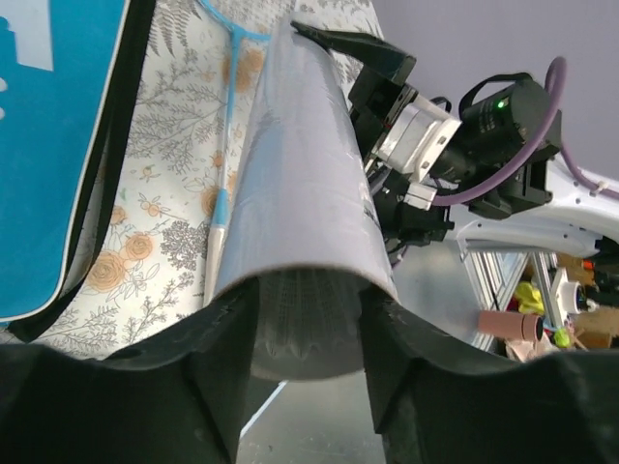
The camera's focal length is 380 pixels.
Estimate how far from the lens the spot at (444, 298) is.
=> Depth: 84.2cm.
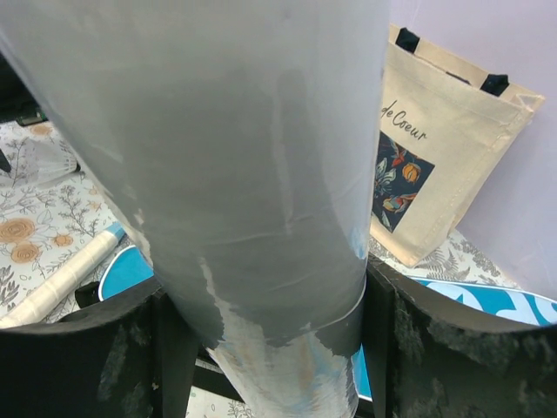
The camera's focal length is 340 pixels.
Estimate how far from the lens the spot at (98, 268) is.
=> Depth: 39.5cm.
